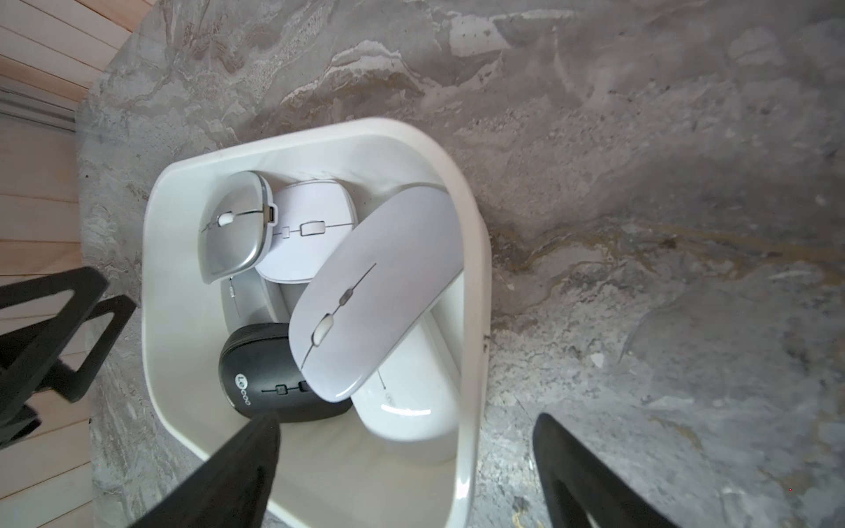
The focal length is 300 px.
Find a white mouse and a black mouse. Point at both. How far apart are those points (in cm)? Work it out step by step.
White mouse: at (318, 218), depth ≈ 17.3 cm
Black mouse: at (262, 380), depth ≈ 17.5 cm
Difference in the image plane ≈ 9.5 cm
Depth difference = 17.5 - 17.3 = 0.2 cm
Straight-line distance = √(difference in the image plane² + depth difference²) = √(9.5² + 0.2²) = 9.5 cm
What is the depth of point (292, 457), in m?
0.161
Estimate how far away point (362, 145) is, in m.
0.126
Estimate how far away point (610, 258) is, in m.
0.130
